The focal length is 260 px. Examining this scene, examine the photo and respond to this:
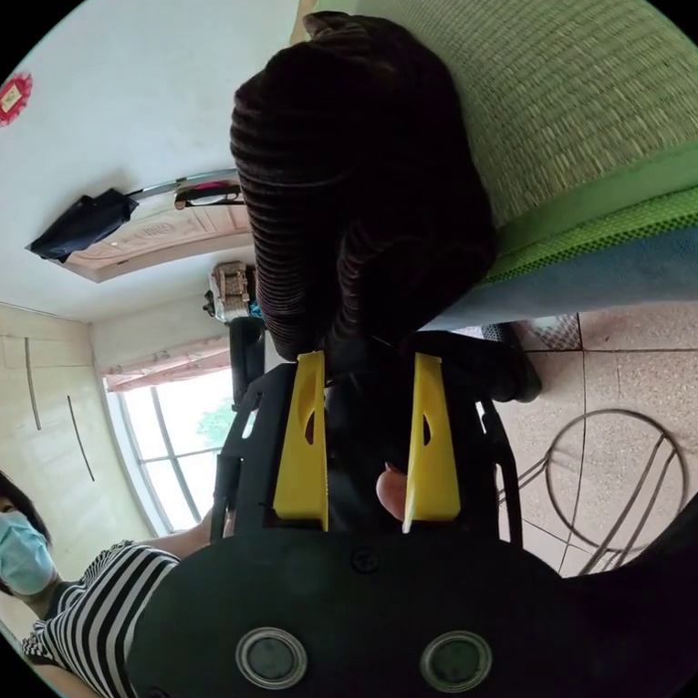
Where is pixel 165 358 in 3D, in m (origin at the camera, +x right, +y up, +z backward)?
(-3.590, -0.127, -4.362)

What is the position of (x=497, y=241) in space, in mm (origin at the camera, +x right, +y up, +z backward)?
(120, 90, -180)

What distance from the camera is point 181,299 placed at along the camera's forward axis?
435.8 centimetres

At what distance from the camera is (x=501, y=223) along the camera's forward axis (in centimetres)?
17.2

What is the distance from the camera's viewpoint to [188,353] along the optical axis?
4.474 metres

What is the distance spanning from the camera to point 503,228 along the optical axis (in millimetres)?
172

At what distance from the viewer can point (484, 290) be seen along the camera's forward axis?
0.241 metres

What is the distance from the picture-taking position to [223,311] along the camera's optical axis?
359.4 centimetres

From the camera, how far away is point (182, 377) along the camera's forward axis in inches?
178.71

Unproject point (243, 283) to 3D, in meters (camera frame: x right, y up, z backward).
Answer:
(-1.582, 0.983, -3.639)

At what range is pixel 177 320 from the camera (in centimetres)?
437.4

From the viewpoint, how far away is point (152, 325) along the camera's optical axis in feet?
13.942
